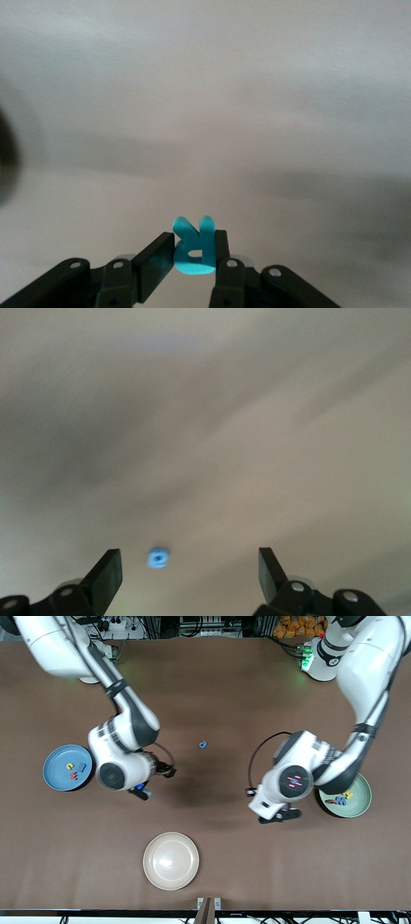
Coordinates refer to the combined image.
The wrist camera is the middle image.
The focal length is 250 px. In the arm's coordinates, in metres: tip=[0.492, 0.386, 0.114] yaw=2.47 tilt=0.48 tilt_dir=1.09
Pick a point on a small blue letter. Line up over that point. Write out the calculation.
Small blue letter: pixel (158, 558)
Where the gripper would land: (184, 459)
Gap right in the picture ≈ -0.045 m
Gap up in the picture ≈ -0.156 m
Picture right, in the arm's axes = (cos(yaw), sin(yaw)) = (cos(2.47), sin(2.47)) = (-0.783, 0.622)
Picture up, in the arm's axes = (-sin(yaw), cos(yaw)) = (-0.622, -0.783)
Move = gap right · picture right + gap up · picture up = -0.045 · (-0.783, 0.622) + (-0.156) · (-0.622, -0.783) = (0.132, 0.094) m
Target = tip + move = (0.492, 0.386) + (0.132, 0.094) = (0.624, 0.480) m
Length of the move = √(0.132² + 0.094²) = 0.162 m
Lined up before moving (within 0.02 m)? 0.162 ≥ 0.02, so no
